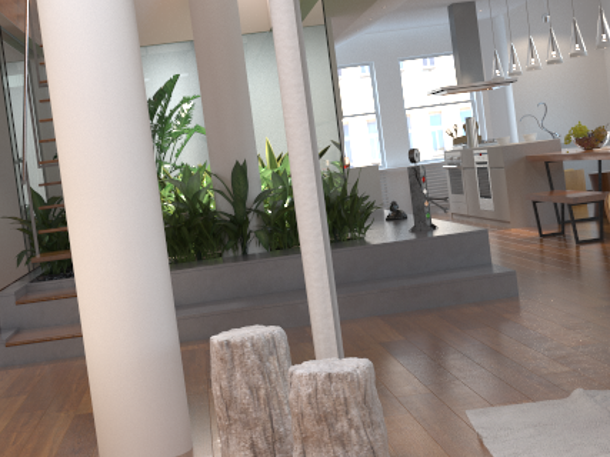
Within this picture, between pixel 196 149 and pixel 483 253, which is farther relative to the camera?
pixel 196 149

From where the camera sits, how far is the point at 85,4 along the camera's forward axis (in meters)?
4.21

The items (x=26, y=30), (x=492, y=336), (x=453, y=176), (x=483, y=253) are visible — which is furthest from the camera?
(x=453, y=176)

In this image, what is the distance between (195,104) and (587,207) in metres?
4.69

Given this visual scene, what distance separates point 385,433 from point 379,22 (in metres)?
12.4

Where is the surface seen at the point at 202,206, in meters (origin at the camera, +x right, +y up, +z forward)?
(-0.69, 0.15, 8.51)

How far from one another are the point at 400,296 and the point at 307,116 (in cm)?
298

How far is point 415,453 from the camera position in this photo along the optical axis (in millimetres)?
3966

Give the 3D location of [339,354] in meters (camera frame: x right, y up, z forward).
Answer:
(0.12, -0.46, 4.59)

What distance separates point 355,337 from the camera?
660 cm

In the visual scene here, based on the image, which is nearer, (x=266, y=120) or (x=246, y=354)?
(x=246, y=354)

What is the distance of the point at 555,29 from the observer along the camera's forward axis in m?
17.0

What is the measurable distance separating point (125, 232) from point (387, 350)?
6.96ft

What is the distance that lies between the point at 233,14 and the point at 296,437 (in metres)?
5.12

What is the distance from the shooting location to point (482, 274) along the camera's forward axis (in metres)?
7.42

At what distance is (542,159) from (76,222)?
27.7 feet

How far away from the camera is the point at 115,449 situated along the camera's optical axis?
14.2 feet

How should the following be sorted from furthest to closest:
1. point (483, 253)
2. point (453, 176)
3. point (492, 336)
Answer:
point (453, 176) → point (483, 253) → point (492, 336)

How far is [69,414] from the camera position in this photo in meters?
5.40

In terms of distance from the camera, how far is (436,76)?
57.7 feet

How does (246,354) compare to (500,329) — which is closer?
(246,354)

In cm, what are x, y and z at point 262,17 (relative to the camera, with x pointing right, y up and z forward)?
(-43, 211, 1270)

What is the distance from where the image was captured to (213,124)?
27.9 feet
